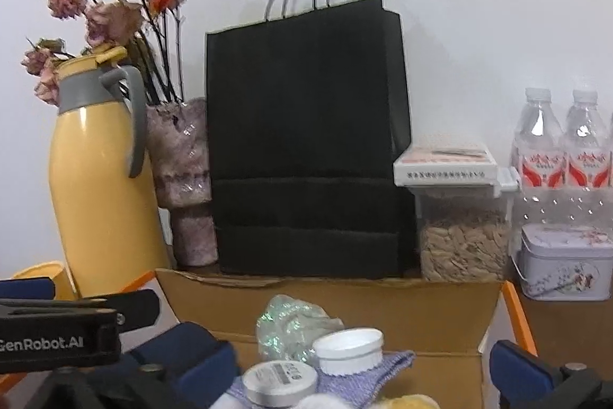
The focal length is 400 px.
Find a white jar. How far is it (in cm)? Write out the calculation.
Position in the image: (348, 350)
Edge pixels: (315, 358), (383, 345)
Size in the image = √((383 - 315)² + (358 - 345)²) = 69 px
Actual size ≈ 3.9 cm
Depth = focal length · actual size / size in the image = 400 · 3.9 / 69 = 22.6 cm
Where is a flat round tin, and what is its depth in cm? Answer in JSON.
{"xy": [280, 382], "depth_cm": 19.7}
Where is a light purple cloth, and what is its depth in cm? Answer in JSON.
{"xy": [366, 377], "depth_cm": 20.7}
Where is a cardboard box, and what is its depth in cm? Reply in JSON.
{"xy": [478, 316], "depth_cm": 30.1}
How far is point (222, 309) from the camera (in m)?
0.350
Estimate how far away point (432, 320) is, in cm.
30.9
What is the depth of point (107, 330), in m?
0.116
